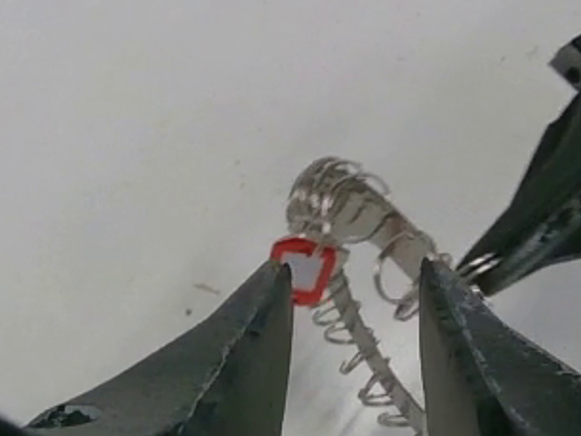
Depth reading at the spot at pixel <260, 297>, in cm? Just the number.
12.0

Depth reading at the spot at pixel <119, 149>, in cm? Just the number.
46.1

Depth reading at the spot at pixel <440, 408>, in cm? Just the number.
10.8

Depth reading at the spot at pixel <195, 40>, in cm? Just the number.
51.0

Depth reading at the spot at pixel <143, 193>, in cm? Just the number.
44.6

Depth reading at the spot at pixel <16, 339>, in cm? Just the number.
39.7

